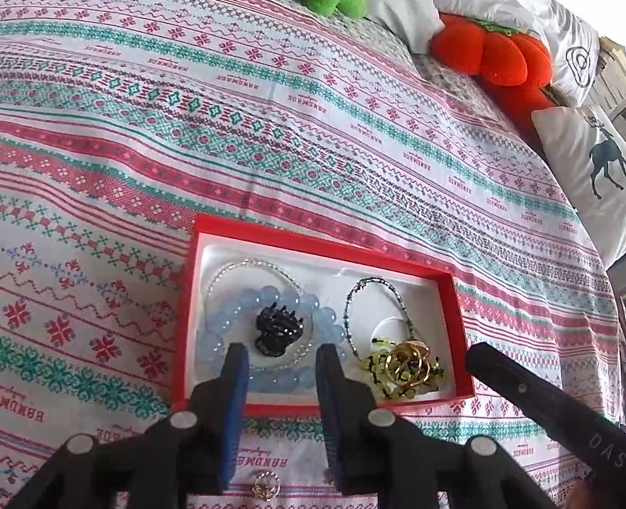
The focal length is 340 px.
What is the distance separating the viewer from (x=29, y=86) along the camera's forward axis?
0.172 m

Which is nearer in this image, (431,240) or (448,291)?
(448,291)

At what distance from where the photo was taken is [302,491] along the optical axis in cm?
16.6

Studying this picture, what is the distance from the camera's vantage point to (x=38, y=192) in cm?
15.3

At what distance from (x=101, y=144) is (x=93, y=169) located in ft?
0.065

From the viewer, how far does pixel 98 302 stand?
158mm

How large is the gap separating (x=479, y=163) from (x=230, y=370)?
0.433 meters

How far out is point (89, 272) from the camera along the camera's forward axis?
15.9 cm

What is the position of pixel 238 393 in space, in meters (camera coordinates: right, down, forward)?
(-0.021, 0.040, 0.091)

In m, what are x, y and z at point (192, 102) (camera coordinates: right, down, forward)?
(-0.091, -0.119, 0.237)

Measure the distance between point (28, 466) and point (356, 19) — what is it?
2.263 feet

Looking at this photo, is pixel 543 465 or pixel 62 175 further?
pixel 543 465

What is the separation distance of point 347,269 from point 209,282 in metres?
0.084

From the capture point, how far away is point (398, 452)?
0.211ft

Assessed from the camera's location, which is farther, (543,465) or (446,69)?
(446,69)

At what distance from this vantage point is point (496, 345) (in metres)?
0.300

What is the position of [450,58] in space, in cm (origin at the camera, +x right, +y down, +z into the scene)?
(31.4, -43.3, 62.7)

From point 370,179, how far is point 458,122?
0.758 ft

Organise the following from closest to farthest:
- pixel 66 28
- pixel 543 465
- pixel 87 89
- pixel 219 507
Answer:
pixel 219 507
pixel 87 89
pixel 66 28
pixel 543 465

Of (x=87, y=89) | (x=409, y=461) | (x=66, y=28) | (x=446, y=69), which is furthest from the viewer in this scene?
(x=446, y=69)

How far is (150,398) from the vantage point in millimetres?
152

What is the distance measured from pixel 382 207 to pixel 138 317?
0.692 feet

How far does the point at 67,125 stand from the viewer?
18.1 centimetres
